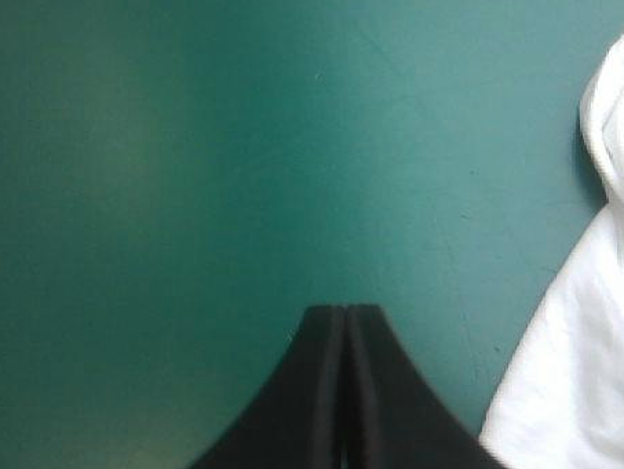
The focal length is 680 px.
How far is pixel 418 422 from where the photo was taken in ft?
0.267

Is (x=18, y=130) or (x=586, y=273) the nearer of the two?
(x=586, y=273)

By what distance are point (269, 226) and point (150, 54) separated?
125mm

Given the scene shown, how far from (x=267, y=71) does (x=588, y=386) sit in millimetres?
220

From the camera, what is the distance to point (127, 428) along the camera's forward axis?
0.333 meters

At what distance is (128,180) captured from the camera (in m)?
0.364

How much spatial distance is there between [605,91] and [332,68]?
13.8 cm

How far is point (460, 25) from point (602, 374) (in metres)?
0.183

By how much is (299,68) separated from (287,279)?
114 mm

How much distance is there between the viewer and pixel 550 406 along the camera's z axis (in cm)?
29.2

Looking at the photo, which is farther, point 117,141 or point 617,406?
point 117,141

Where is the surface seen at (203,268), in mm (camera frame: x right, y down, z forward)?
(-54, 16, 344)

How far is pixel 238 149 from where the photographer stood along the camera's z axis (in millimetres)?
356

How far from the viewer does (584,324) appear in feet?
0.985

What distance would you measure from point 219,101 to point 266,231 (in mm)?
79

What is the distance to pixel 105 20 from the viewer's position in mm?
391

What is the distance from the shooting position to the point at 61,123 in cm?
38.1

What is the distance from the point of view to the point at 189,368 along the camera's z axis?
13.13 inches

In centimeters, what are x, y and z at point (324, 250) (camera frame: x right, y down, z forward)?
(0.6, 0.8, 33.4)

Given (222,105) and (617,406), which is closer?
(617,406)

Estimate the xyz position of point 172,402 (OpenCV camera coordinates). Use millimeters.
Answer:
(-65, 78, 331)
